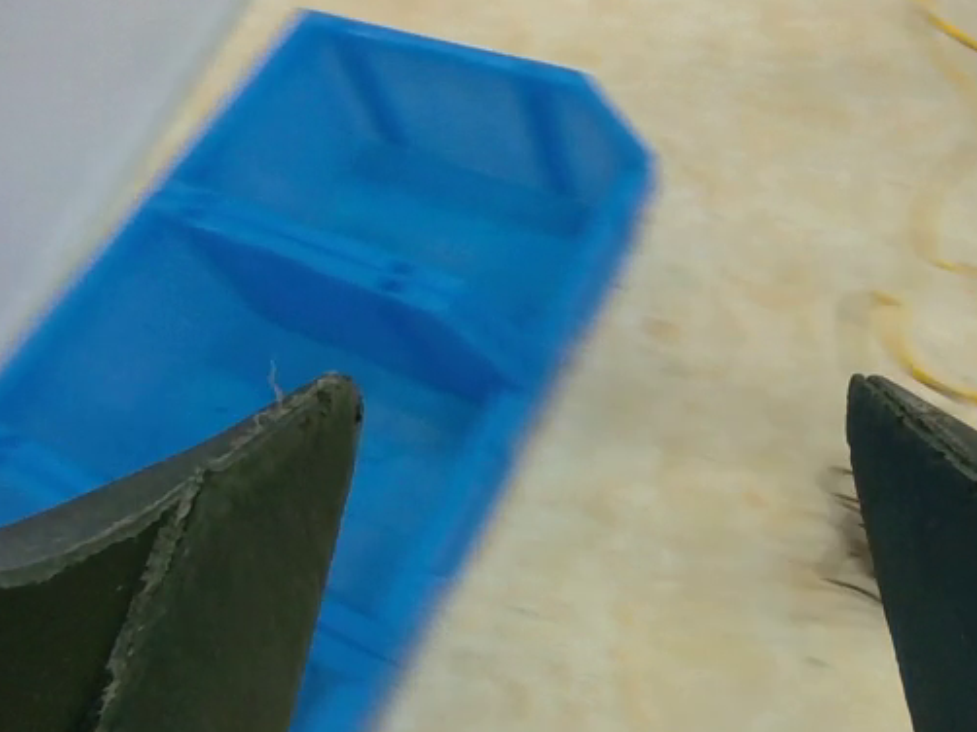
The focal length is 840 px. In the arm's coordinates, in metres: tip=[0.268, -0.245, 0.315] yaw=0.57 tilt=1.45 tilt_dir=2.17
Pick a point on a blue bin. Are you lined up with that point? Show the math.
Blue bin: pixel (261, 265)
Going straight down, the gripper lands at: (732, 672)
Gap right in the picture ≈ -0.228 m
Gap up in the picture ≈ 0.193 m
Picture right, in the arm's axes = (cos(yaw), sin(yaw)) = (cos(0.57), sin(0.57)) = (0.842, 0.540)
Picture up, in the arm's axes = (-sin(yaw), cos(yaw)) = (-0.540, 0.842)
Move = gap right × picture right + gap up × picture up = -0.228 × (0.842, 0.540) + 0.193 × (-0.540, 0.842) = (-0.296, 0.039) m
New position = tip + move = (0.268, -0.245) + (-0.296, 0.039) = (-0.028, -0.206) m
Distance to move = √((-0.296)² + 0.039²) = 0.299 m
Lined up (within 0.02 m)? 0.299 ≥ 0.02, so no
